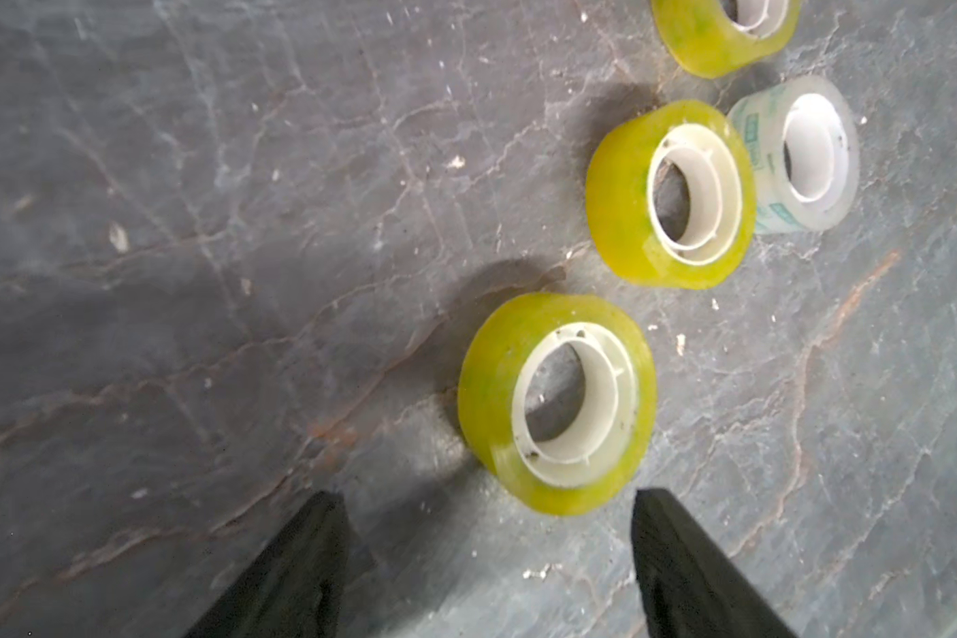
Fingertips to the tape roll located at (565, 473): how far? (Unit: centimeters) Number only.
2.4
